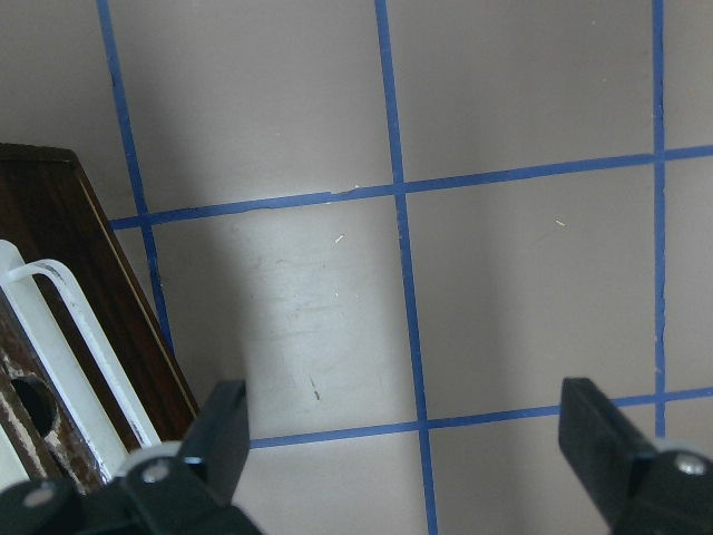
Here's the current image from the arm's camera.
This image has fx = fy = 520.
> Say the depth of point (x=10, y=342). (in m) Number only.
0.309
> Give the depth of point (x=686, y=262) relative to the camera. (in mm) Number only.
490
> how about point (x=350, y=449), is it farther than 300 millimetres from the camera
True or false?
True.
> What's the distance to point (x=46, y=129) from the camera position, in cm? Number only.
46.5
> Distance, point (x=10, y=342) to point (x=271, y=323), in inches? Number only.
8.9
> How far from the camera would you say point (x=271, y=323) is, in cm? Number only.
50.0
